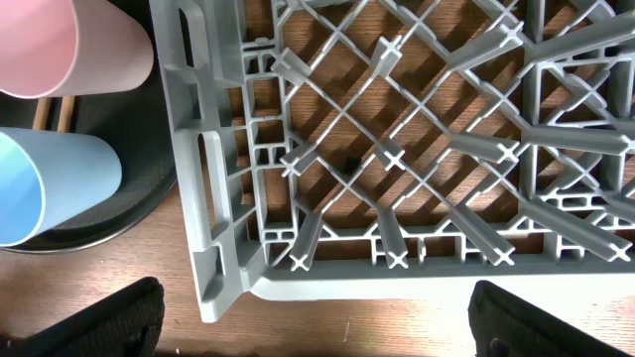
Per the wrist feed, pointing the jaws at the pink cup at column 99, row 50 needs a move up.
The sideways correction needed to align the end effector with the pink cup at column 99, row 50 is 12.7 cm left.
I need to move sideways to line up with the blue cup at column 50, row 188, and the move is 16.5 cm left.
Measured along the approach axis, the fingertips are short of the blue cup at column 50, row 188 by 10.4 cm.
